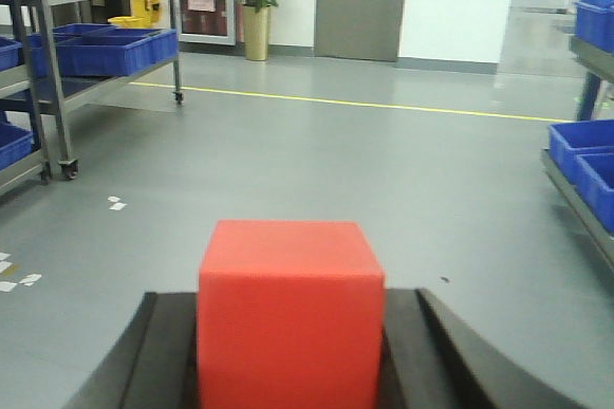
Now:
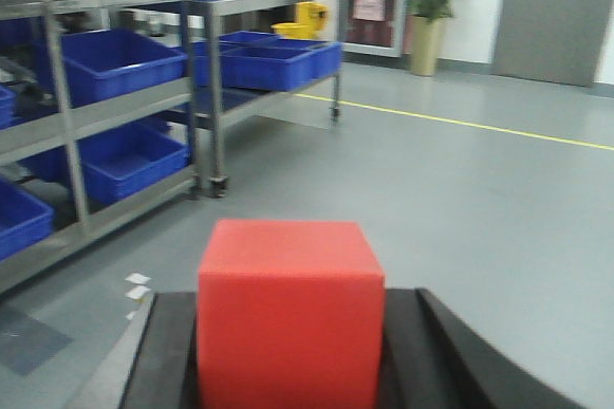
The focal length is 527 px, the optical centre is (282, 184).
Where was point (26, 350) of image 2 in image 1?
out of view
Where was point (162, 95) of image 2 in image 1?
[0, 85]
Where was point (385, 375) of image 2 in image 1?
on the gripper
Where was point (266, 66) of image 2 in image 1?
[107, 53]
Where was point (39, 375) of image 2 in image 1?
out of view
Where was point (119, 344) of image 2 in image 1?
on the gripper
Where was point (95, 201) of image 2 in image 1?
out of view
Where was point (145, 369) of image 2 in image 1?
on the gripper
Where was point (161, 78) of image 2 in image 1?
out of view
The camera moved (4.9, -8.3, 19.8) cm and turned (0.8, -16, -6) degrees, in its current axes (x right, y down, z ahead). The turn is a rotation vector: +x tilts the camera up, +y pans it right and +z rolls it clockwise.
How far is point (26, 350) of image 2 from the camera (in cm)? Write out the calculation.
In image 1: out of view, so can't triangulate
Estimated depth ~ 162.6 cm
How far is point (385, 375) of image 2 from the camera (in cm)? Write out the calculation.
In image 1: it moves with the camera, so can't triangulate
Estimated depth ~ 10.6 cm
